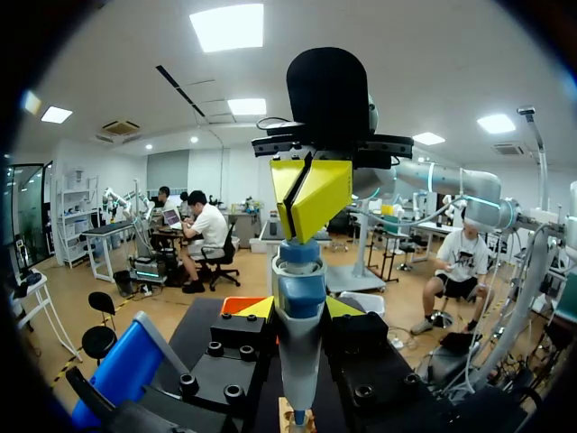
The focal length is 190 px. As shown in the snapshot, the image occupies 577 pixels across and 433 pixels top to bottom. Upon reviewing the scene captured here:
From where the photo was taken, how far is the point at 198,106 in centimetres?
237.1

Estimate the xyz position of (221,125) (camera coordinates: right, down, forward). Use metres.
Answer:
(-1.517, -1.983, 3.233)

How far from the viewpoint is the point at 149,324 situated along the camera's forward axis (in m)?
0.183

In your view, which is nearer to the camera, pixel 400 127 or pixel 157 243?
pixel 157 243

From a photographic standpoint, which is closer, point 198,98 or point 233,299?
point 233,299

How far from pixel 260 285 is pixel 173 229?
1352 mm

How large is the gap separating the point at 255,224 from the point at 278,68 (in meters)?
3.059

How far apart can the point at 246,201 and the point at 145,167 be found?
4063 mm

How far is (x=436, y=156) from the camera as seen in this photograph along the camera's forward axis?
13.815 feet

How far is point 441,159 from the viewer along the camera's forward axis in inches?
167.51

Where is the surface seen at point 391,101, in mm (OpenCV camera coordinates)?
(1381, -1816, 2125)

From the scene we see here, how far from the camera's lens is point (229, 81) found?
5.923 feet

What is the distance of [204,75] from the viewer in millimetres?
1532

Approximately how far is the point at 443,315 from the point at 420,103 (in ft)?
9.177

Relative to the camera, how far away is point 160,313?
4.804 ft

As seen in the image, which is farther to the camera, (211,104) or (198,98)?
(211,104)

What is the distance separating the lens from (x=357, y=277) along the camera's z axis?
8.194 ft

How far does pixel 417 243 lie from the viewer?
10.078 feet

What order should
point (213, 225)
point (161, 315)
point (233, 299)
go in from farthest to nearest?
point (213, 225), point (161, 315), point (233, 299)

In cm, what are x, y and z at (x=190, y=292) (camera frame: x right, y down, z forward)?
(-130.5, 82.5, 197.8)

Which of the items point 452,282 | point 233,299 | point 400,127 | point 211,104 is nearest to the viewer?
point 233,299

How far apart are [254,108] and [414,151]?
3.993 meters

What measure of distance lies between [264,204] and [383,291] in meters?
3.772
